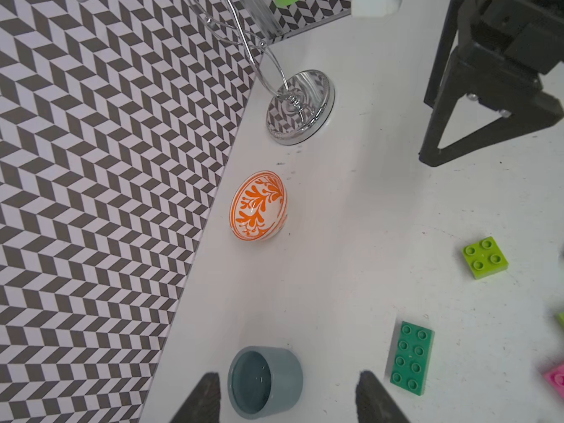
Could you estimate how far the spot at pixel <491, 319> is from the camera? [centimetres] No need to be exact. 29 centimetres
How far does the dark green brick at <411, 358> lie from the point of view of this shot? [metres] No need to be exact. 0.31 metres
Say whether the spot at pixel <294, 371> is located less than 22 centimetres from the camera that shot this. No
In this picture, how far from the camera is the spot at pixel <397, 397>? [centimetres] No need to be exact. 31 centimetres
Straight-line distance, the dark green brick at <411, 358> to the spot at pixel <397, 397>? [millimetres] 46 millimetres
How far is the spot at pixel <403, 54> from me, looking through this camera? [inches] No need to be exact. 18 inches
